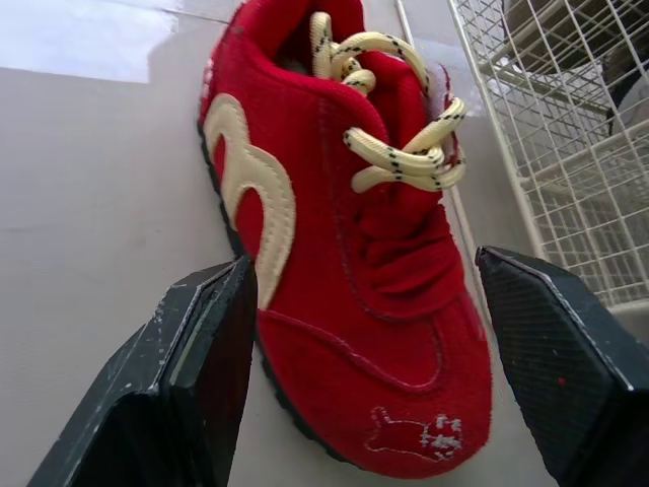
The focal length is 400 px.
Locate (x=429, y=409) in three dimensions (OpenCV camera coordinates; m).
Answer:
(0.031, 0.052, 0.124)

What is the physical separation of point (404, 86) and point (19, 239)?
0.140m

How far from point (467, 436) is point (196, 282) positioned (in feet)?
0.327

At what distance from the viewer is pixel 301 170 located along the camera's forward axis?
12.7 centimetres

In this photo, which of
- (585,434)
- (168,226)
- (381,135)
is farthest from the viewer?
(168,226)

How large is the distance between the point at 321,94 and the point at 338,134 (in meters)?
0.012

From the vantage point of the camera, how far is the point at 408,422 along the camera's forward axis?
122 millimetres

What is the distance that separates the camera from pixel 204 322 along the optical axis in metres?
0.068

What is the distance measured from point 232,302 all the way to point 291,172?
62 millimetres

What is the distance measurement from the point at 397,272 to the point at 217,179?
3.81 inches

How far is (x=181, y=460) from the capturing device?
6.1 centimetres

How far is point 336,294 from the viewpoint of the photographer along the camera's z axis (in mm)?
128

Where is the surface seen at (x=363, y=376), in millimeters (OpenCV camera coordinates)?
(11, 42, 124)

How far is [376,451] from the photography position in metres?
0.124

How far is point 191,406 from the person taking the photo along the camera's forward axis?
5.8 centimetres

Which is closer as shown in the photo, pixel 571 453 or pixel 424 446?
pixel 571 453

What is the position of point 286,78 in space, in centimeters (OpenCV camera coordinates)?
(-1.3, -5.1, 12.5)

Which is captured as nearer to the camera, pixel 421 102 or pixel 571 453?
pixel 571 453

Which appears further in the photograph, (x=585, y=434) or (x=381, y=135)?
(x=381, y=135)

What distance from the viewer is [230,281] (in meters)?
0.083

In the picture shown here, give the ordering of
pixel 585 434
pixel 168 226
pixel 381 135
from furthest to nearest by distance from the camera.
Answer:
pixel 168 226 → pixel 381 135 → pixel 585 434

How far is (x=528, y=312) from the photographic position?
7.7cm

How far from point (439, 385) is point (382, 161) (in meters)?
0.072
